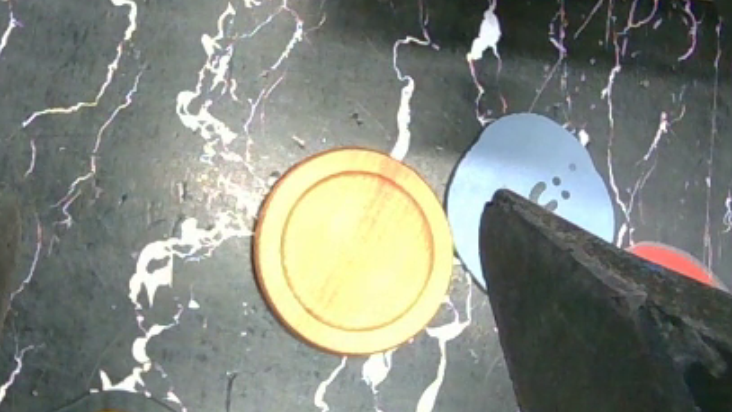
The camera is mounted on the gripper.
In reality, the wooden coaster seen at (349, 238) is 8.9 centimetres wide.
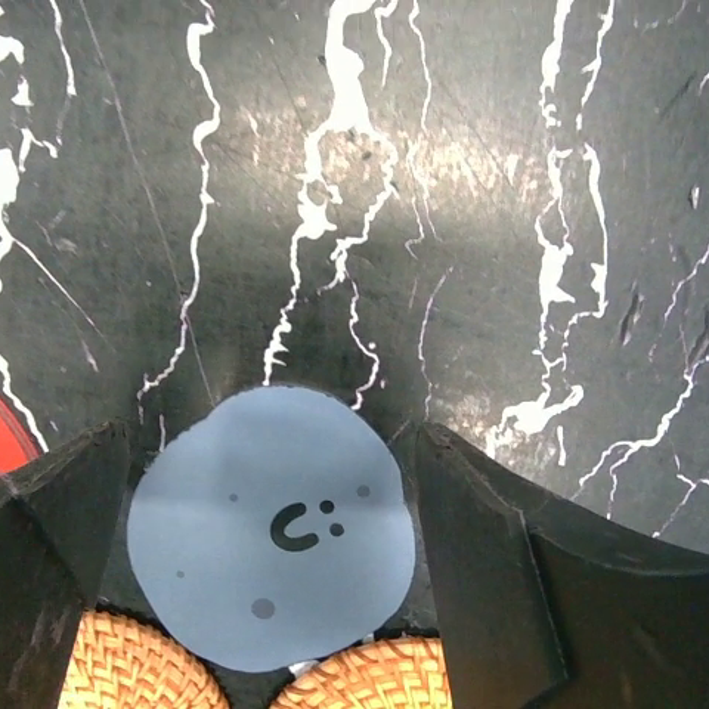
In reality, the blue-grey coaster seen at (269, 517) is 8.4 centimetres wide.
